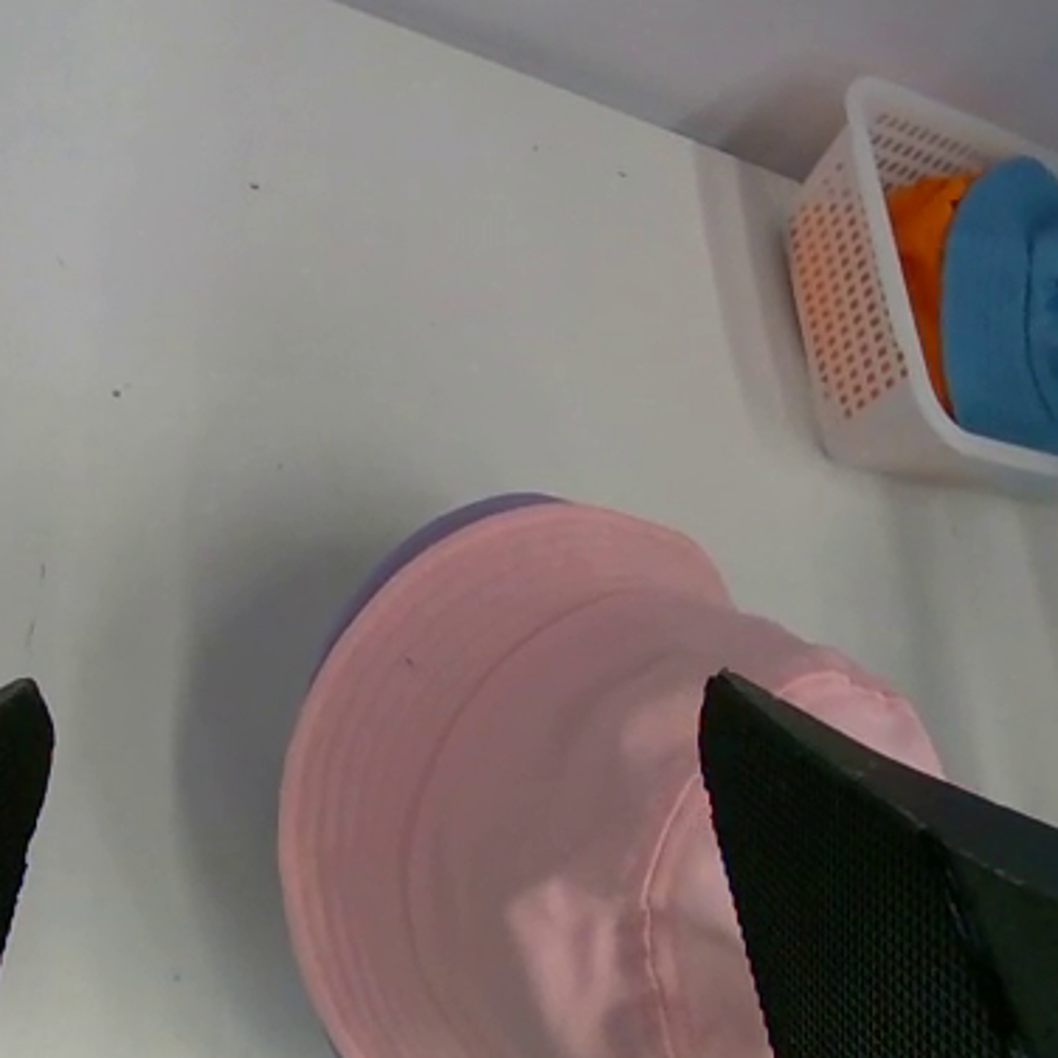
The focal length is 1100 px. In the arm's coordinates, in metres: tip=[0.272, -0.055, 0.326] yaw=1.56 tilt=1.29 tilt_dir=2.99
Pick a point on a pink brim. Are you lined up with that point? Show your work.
Pink brim: pixel (395, 685)
Going straight down, the gripper lands at: (14, 892)
Error right in the image ≈ 0.090 m
Error up in the image ≈ 0.056 m
Image right, in the arm's axes = (cos(yaw), sin(yaw)) = (cos(1.56), sin(1.56)) = (0.011, 1.000)
Image up, in the arm's axes = (-sin(yaw), cos(yaw)) = (-1.000, 0.011)
Move = error right * image right + error up * image up = 0.090 * (0.011, 1.000) + 0.056 * (-1.000, 0.011) = (-0.055, 0.091) m
Target = tip + move = (0.272, -0.055) + (-0.055, 0.091) = (0.217, 0.036) m
Distance to move = sqrt((-0.055)^2 + 0.091^2) = 0.106 m
Lined up (within 0.02 m)? 0.106 >= 0.02, so no
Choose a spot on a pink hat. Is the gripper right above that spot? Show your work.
Pink hat: pixel (516, 918)
Going straight down, the gripper lands at: (14, 892)
Error right in the image ≈ 0.104 m
Error up in the image ≈ -0.018 m
Image right, in the arm's axes = (cos(yaw), sin(yaw)) = (cos(1.56), sin(1.56)) = (0.011, 1.000)
Image up, in the arm's axes = (-sin(yaw), cos(yaw)) = (-1.000, 0.011)
Move = error right * image right + error up * image up = 0.104 * (0.011, 1.000) + (-0.018) * (-1.000, 0.011) = (0.019, 0.104) m
Target = tip + move = (0.272, -0.055) + (0.019, 0.104) = (0.291, 0.049) m
Distance to move = sqrt(0.019^2 + 0.104^2) = 0.106 m
Lined up (within 0.02 m)? 0.106 >= 0.02, so no
